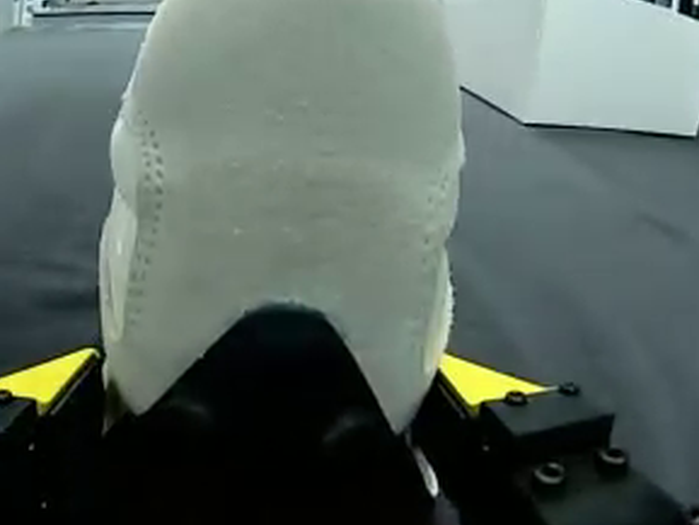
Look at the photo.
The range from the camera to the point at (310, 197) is 61 mm.
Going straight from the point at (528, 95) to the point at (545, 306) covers 302 mm.
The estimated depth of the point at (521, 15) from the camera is 423 mm.
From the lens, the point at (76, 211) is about 210 mm away.
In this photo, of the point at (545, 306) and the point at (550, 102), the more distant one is the point at (550, 102).
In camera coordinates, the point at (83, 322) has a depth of 153 mm.
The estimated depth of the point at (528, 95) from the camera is 438 mm.
